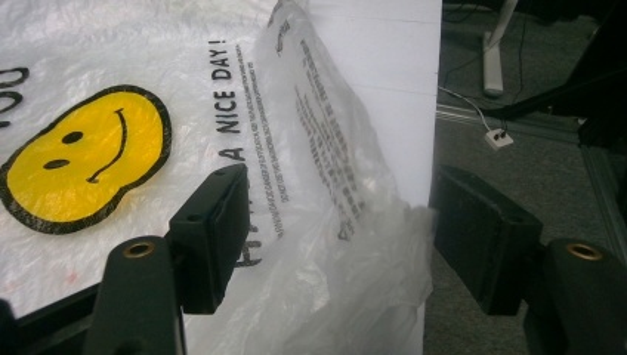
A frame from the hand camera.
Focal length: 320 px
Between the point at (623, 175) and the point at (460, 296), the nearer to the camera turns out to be the point at (460, 296).
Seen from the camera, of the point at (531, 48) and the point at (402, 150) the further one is the point at (531, 48).
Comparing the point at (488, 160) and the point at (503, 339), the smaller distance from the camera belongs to the point at (503, 339).
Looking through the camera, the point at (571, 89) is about 101.3 centimeters away.
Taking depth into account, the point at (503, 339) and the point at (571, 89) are 80.6 centimeters apart.
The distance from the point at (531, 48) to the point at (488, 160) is 74.9 centimeters.
